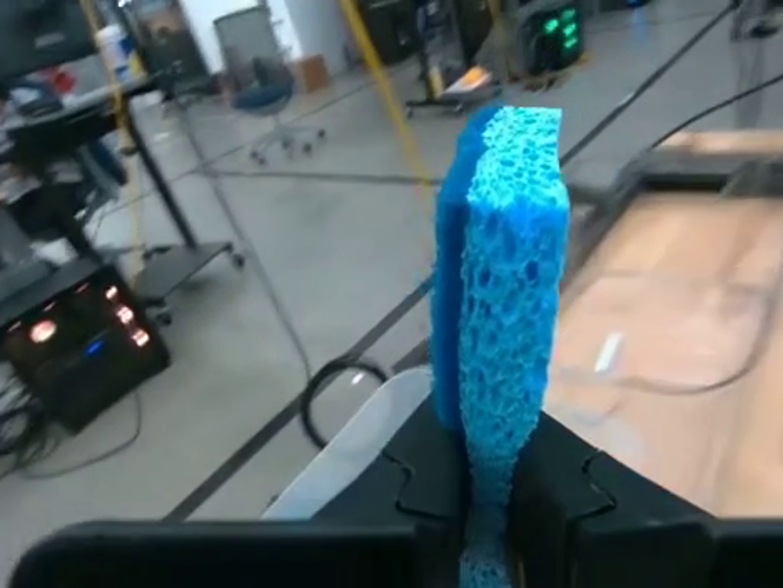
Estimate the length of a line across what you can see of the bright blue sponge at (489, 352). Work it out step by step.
True span ≈ 1.7 cm
Opposite edges: (432, 350), (550, 356)
Apparent span = √((550 - 432)² + (356 - 350)²) = 118 px
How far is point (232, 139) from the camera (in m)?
4.902
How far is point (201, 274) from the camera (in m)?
3.004
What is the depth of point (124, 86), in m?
2.201
